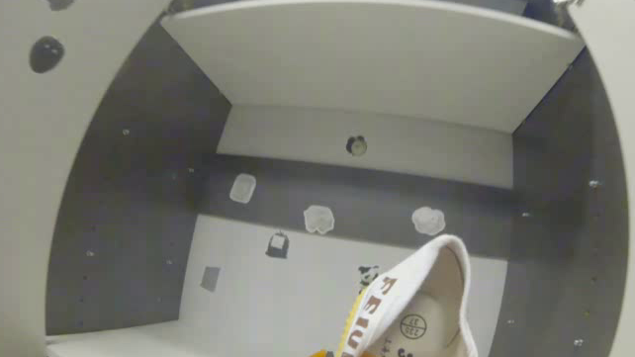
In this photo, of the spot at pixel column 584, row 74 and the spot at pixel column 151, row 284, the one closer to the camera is the spot at pixel column 584, row 74.
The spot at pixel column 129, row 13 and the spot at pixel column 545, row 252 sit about 56 centimeters from each other.
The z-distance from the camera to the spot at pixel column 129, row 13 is 26 centimeters.
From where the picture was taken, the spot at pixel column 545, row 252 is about 28 centimeters away.
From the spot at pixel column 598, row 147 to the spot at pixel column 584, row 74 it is 10 centimeters.
